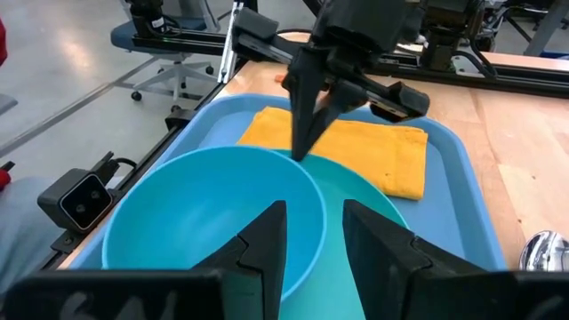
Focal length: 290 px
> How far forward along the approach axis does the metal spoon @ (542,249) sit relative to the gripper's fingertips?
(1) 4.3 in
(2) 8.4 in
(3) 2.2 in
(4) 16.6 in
(1) 4.3 in
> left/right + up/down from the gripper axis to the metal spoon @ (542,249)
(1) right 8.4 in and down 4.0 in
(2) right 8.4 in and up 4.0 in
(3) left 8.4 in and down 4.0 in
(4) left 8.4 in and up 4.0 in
(1) right 8.4 in and down 4.0 in
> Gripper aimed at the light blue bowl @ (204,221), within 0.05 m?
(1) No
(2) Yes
(1) No
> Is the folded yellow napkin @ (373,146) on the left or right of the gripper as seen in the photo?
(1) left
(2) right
(2) right
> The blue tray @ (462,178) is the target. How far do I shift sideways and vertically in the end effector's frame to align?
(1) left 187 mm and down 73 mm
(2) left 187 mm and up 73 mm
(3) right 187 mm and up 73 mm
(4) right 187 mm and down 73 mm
(4) right 187 mm and down 73 mm
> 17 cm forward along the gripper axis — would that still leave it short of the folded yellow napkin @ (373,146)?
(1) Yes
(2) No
(1) Yes
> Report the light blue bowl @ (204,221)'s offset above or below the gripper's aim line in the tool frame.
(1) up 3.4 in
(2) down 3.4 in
(2) down 3.4 in
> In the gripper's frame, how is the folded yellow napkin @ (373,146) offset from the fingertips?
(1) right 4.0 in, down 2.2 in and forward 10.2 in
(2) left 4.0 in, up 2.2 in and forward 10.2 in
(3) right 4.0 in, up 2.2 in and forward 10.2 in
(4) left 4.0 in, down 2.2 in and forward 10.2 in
(1) right 4.0 in, down 2.2 in and forward 10.2 in
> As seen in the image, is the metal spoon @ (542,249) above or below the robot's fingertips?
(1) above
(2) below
(2) below
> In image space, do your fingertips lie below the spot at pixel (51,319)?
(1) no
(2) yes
(1) no
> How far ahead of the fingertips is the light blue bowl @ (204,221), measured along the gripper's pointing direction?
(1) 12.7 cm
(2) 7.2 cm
(1) 12.7 cm
